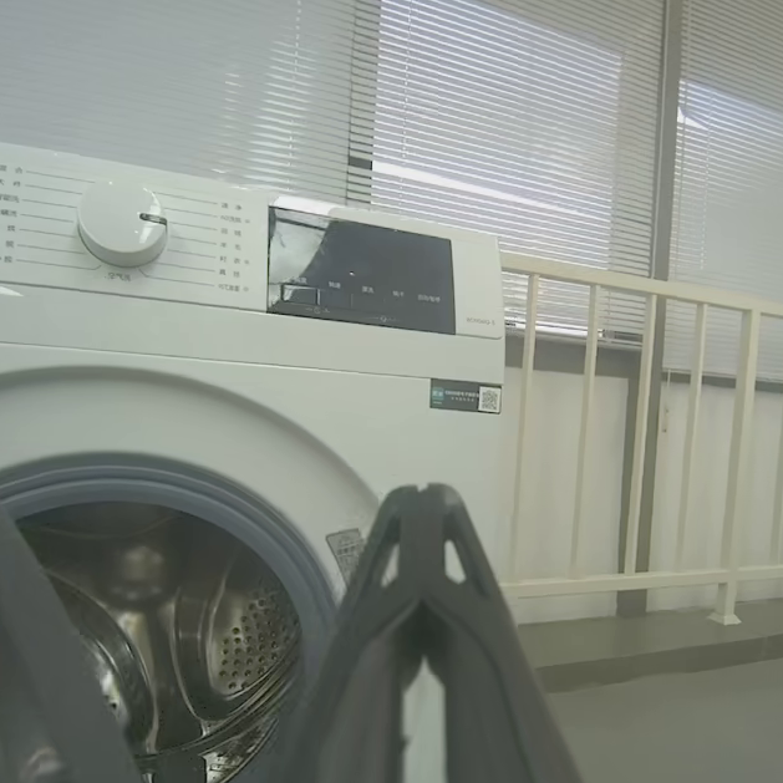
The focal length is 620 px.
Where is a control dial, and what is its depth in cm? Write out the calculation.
Location: (120, 208)
Edges: (78, 218), (166, 231)
Size in pixels = √((166 - 78)² + (231 - 218)²) = 89 px
Actual size ≈ 5.5 cm
Distance = focal length × actual size / size in pixels = 620 × 5.5 / 89 = 38.3 cm
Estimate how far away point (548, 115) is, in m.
1.653
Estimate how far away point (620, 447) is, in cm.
168.1
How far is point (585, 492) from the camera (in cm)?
166.3
